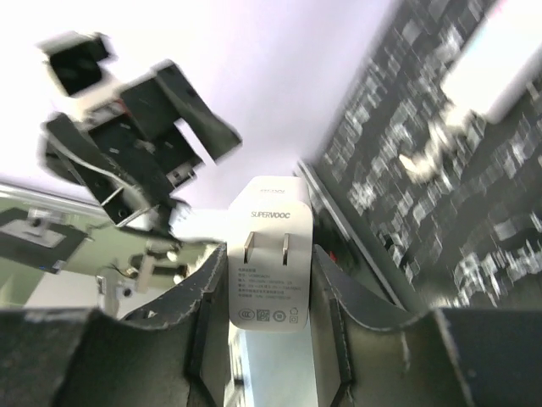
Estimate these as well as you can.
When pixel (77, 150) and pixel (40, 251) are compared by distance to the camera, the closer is pixel (77, 150).
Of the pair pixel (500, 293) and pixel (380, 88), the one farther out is pixel (380, 88).
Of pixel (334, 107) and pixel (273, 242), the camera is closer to pixel (273, 242).
